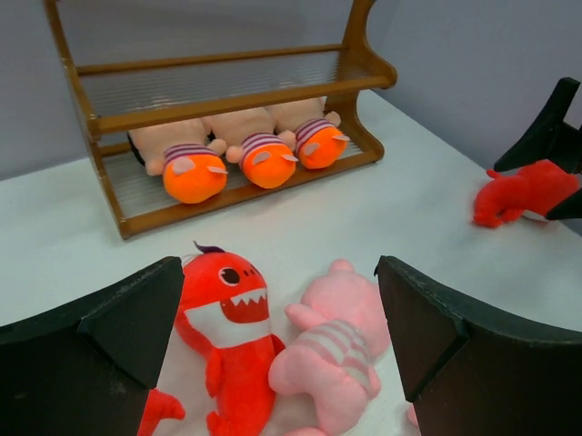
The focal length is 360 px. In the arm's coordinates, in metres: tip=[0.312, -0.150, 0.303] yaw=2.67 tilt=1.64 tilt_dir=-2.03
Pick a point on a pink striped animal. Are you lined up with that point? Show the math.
Pink striped animal: at (326, 365)
Going straight down, the gripper lands at: (244, 421)
Error right in the image: about 0.068 m
Error up in the image: about 0.037 m
Image right, in the arm's axes = (cos(yaw), sin(yaw)) = (cos(2.67), sin(2.67)) = (-0.891, 0.454)
Image up, in the arm's axes = (-sin(yaw), cos(yaw)) = (-0.454, -0.891)
Move = error right * image right + error up * image up = 0.068 * (-0.891, 0.454) + 0.037 * (-0.454, -0.891) = (-0.077, -0.002) m
Target = tip + move = (0.312, -0.150) + (-0.077, -0.002) = (0.235, -0.152) m
Distance to move = sqrt((-0.077)^2 + (-0.002)^2) = 0.077 m
Lined up (within 0.02 m)? 0.077 >= 0.02, so no
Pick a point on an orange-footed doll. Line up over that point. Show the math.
Orange-footed doll: at (264, 153)
Going straight down, the gripper lands at: (244, 421)
Error right in the image: about -0.007 m (as if seen from straight overhead; perspective puts the point's pixel right of the landing spot)
Error up in the image: about 0.328 m
Image right, in the arm's axes = (cos(yaw), sin(yaw)) = (cos(2.67), sin(2.67)) = (-0.891, 0.454)
Image up, in the arm's axes = (-sin(yaw), cos(yaw)) = (-0.454, -0.891)
Move = error right * image right + error up * image up = -0.007 * (-0.891, 0.454) + 0.328 * (-0.454, -0.891) = (-0.143, -0.295) m
Target = tip + move = (0.312, -0.150) + (-0.143, -0.295) = (0.169, -0.445) m
Distance to move = sqrt((-0.143)^2 + (-0.295)^2) = 0.328 m
Lined up already (within 0.02 m)? 0.328 >= 0.02, so no
